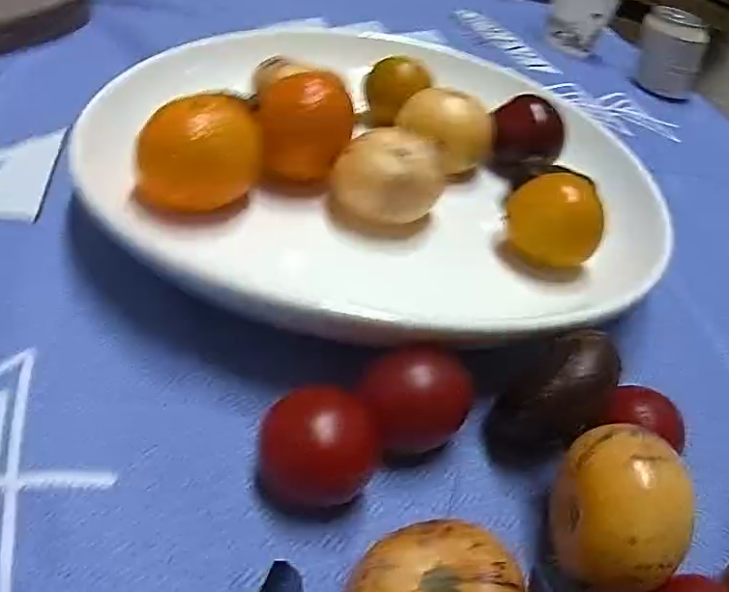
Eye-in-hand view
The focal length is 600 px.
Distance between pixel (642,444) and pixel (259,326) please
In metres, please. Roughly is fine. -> 0.12 m
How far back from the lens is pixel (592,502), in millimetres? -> 121 mm
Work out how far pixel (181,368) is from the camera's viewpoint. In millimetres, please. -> 177 mm
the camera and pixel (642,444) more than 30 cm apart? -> no
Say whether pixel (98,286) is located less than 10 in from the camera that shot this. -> yes
